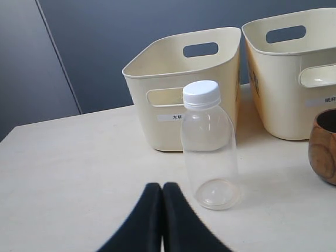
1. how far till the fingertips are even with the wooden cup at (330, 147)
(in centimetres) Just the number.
20.2
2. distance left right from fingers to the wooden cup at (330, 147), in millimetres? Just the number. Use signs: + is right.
195
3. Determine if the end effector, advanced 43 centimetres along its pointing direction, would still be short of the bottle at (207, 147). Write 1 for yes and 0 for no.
0
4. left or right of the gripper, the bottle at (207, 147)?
right
